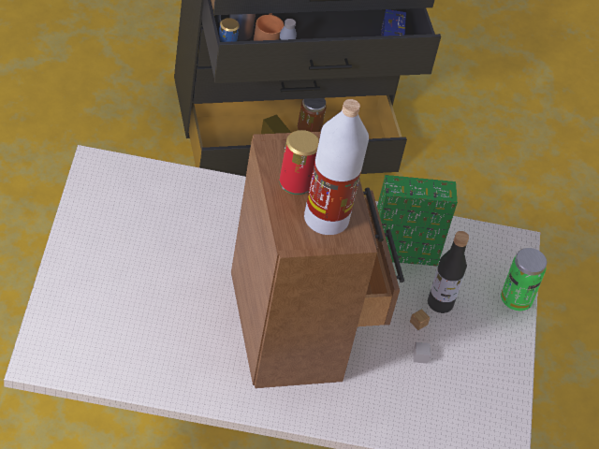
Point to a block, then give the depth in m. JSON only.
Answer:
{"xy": [421, 353], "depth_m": 3.423}

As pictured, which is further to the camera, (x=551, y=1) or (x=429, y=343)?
(x=551, y=1)

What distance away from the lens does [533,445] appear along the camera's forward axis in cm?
439.9

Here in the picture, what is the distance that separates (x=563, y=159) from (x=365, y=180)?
0.668 meters

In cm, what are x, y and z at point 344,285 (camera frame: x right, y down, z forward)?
(8.8, 12.0, 312.3)

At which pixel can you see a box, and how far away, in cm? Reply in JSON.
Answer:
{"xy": [417, 216], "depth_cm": 349.7}

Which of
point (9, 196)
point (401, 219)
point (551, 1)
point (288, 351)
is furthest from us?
point (551, 1)

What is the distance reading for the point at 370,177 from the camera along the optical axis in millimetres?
4969

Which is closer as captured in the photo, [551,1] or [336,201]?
[336,201]

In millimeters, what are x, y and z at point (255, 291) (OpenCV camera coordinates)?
(-91, 137, 3268)

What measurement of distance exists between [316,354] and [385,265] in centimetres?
23.3

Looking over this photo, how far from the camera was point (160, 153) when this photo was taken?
491.7cm

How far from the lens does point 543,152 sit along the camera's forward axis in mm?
5139

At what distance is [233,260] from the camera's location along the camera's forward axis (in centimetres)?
349.7

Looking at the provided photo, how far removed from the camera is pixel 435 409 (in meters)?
3.373

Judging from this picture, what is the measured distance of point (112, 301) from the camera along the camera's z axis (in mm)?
3444

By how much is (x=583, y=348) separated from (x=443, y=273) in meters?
1.323

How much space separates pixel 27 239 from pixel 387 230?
5.195 ft

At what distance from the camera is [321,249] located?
3045 mm
